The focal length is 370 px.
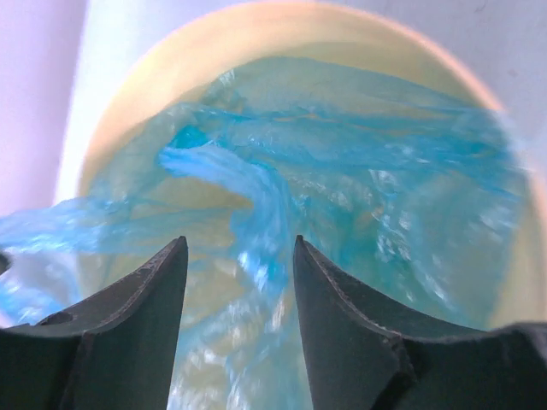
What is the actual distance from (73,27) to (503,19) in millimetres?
561

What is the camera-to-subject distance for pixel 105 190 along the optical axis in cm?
21.5

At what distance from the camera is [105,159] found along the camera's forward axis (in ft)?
0.695

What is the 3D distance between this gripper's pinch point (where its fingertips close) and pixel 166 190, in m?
0.095

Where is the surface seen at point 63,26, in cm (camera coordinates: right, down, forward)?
(-32.9, -28.1, 54.7)

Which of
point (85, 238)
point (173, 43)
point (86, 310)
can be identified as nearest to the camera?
point (86, 310)

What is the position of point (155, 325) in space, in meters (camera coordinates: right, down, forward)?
(-0.030, 0.030, 0.091)

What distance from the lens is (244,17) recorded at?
167 mm

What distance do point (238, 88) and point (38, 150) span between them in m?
0.545

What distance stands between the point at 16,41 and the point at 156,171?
47.0 cm

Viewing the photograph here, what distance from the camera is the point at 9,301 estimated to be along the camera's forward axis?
0.180m

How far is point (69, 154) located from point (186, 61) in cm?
47.8

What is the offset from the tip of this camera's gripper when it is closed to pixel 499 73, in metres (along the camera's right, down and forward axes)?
(0.208, -0.131, 0.182)

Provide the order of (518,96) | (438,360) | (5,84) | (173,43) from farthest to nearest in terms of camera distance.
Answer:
(5,84)
(518,96)
(173,43)
(438,360)

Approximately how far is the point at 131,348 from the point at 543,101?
14.63 inches

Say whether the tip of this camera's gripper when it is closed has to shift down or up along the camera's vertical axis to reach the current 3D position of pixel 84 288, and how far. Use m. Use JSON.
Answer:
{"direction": "down", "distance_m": 0.033}

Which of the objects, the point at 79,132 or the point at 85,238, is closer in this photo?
the point at 85,238

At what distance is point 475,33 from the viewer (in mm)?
335

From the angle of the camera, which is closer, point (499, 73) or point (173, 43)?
point (173, 43)

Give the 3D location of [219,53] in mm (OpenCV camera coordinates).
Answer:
(-28, -78, 187)

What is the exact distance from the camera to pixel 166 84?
0.649 ft

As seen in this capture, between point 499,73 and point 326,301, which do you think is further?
point 499,73

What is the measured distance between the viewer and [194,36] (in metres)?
0.177

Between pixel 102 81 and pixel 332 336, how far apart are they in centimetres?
55.5

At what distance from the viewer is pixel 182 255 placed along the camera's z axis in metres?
0.130

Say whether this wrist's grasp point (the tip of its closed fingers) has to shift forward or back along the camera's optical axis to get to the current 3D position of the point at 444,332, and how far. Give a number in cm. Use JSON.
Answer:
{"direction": "back", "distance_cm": 8.2}

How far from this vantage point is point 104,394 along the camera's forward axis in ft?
0.195
